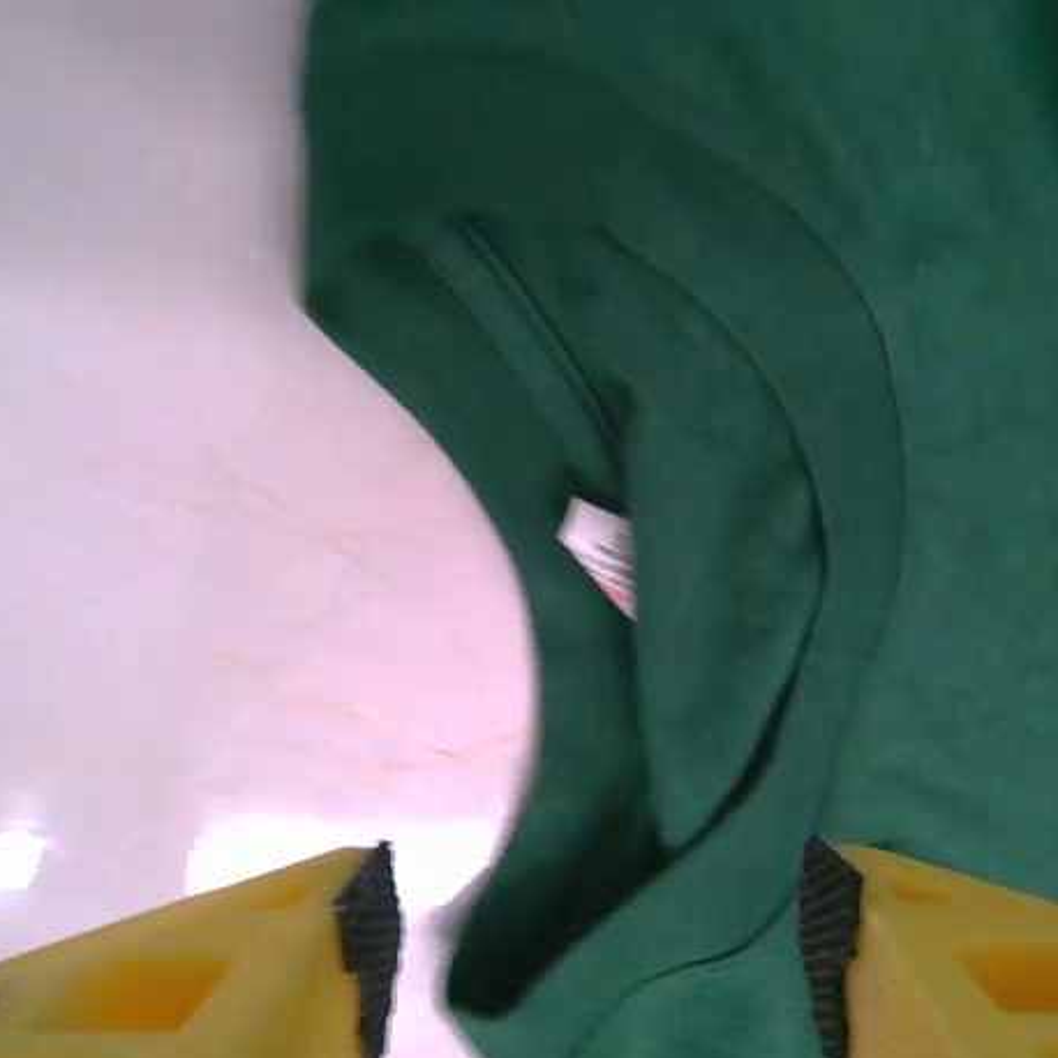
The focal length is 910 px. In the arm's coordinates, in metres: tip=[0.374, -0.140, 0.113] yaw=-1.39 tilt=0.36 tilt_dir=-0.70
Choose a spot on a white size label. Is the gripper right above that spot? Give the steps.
White size label: pixel (599, 537)
Where the gripper would land: (464, 632)
Offset right in the image ~ 0.028 m
Offset up in the image ~ 0.018 m
Image right, in the arm's axes = (cos(yaw), sin(yaw)) = (cos(-1.39), sin(-1.39)) = (0.180, -0.984)
Image up, in the arm's axes = (-sin(yaw), cos(yaw)) = (0.984, 0.180)
Move = offset right * image right + offset up * image up = 0.028 * (0.180, -0.984) + 0.018 * (0.984, 0.180) = (0.023, -0.024) m
New position = tip + move = (0.374, -0.140) + (0.023, -0.024) = (0.397, -0.164) m
Distance to move = sqrt(0.023**2 + (-0.024)**2) = 0.033 m
Lined up (within 0.02 m)? 0.033 >= 0.02, so no
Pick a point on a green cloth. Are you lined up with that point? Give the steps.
Green cloth: pixel (913, 306)
Where the gripper would land: (464, 632)
Offset right in the image ~ 0.092 m
Offset up in the image ~ 0.063 m
Image right, in the arm's axes = (cos(yaw), sin(yaw)) = (cos(-1.39), sin(-1.39)) = (0.180, -0.984)
Image up, in the arm's axes = (-sin(yaw), cos(yaw)) = (0.984, 0.180)
Move = offset right * image right + offset up * image up = 0.092 * (0.180, -0.984) + 0.063 * (0.984, 0.180) = (0.079, -0.079) m
New position = tip + move = (0.374, -0.140) + (0.079, -0.079) = (0.453, -0.219) m
Distance to move = sqrt(0.079**2 + (-0.079)**2) = 0.112 m
Lined up (within 0.02 m)? 0.112 >= 0.02, so no
